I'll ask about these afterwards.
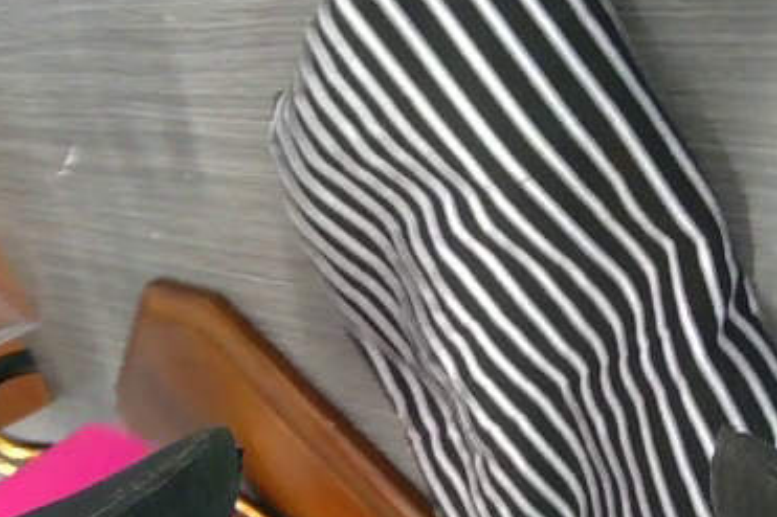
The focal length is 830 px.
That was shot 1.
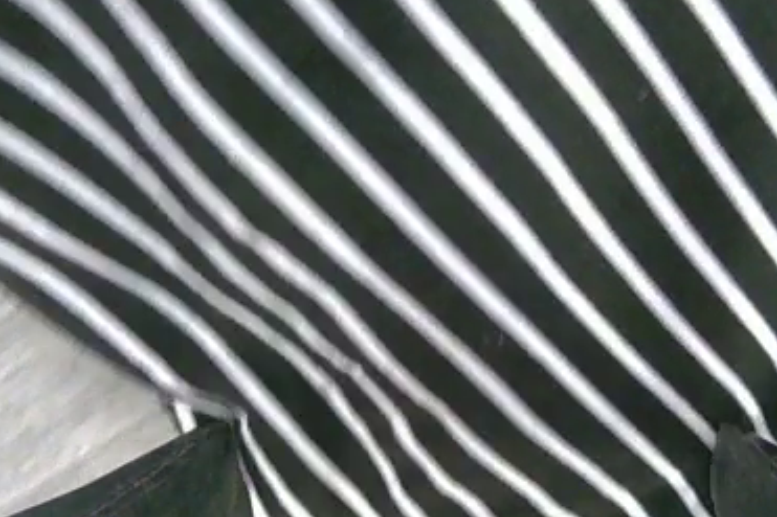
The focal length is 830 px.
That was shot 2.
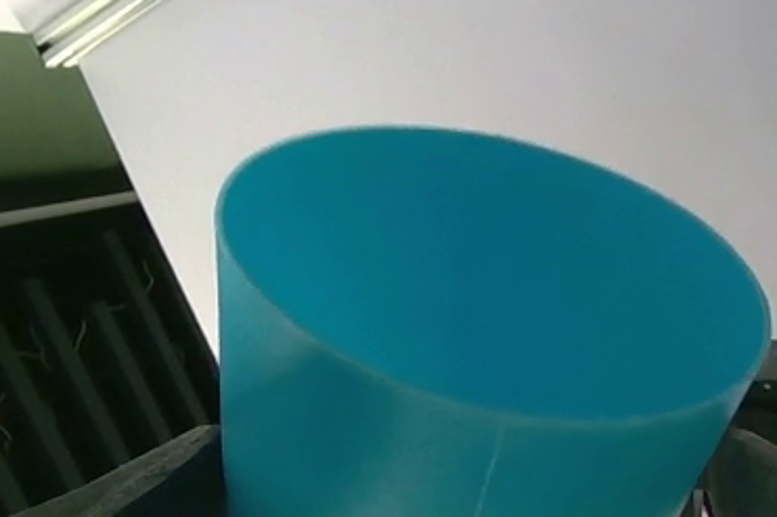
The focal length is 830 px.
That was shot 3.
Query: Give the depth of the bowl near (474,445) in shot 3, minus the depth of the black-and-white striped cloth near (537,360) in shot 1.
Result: -162 millimetres
